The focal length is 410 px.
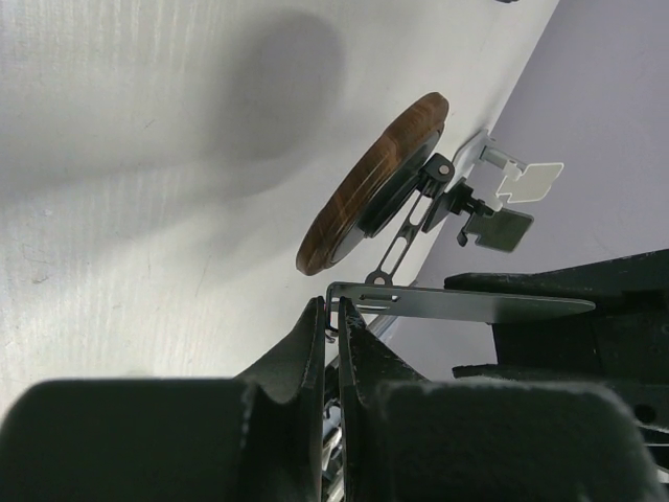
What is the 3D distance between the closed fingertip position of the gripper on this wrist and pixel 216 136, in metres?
0.077

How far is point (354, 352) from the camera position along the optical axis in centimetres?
9.1

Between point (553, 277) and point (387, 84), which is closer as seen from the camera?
point (553, 277)

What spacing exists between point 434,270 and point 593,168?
337 mm

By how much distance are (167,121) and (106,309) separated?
0.075m

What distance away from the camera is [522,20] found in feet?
1.449

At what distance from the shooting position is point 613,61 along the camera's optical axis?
608 mm

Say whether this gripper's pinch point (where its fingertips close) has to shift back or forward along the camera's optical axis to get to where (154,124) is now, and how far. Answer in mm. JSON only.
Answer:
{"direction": "back", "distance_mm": 20}

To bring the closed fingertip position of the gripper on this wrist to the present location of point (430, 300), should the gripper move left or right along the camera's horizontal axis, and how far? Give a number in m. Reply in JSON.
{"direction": "right", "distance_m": 0.038}

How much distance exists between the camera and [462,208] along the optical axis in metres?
0.627

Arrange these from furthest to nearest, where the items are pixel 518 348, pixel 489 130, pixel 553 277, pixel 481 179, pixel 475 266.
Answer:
pixel 475 266, pixel 481 179, pixel 489 130, pixel 518 348, pixel 553 277

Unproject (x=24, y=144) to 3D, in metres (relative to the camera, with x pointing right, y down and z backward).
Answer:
(-0.078, -0.028, -0.102)

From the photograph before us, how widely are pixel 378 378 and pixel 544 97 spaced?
2.402ft

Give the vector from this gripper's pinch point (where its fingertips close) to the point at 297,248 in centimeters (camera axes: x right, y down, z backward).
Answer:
(-2.5, -2.3, -12.3)

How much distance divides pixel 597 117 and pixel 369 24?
1.967 feet

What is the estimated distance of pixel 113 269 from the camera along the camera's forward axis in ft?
0.484

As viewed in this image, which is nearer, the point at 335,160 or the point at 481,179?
the point at 335,160

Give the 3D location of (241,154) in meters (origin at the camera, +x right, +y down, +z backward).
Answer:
(-0.040, -0.044, -0.173)

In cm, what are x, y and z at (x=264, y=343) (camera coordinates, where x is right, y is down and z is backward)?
(-5.5, 6.6, -31.5)

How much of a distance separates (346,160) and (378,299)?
5.21 inches

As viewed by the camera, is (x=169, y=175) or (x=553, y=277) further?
(x=553, y=277)

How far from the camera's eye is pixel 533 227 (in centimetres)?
73.9

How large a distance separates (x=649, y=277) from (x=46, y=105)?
9.95 inches

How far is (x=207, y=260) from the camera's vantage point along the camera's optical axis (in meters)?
0.194

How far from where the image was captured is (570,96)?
64.8 cm

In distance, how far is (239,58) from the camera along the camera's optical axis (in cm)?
14.4

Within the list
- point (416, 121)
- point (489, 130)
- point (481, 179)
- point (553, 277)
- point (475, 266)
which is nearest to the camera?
point (416, 121)
